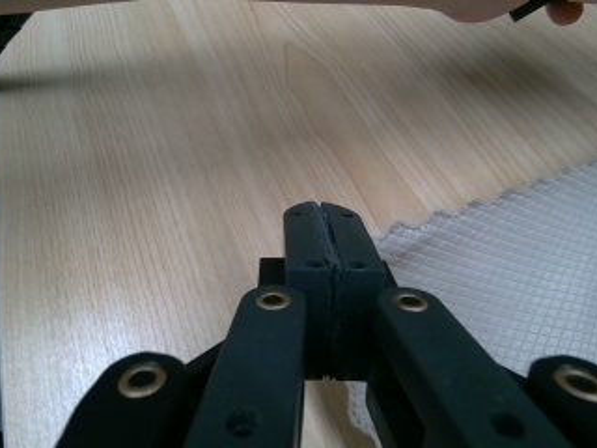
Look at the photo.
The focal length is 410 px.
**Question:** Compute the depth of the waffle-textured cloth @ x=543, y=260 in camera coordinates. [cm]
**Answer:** roughly 15.1 centimetres

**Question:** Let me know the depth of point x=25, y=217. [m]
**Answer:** roughly 0.139 metres

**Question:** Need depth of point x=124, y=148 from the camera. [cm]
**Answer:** roughly 16.0 centimetres

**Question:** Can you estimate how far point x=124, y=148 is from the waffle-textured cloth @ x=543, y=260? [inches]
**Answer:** roughly 6.5 inches

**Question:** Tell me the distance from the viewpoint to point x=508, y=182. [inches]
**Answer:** roughly 6.7 inches

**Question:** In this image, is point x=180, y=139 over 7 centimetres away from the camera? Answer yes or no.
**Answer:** yes

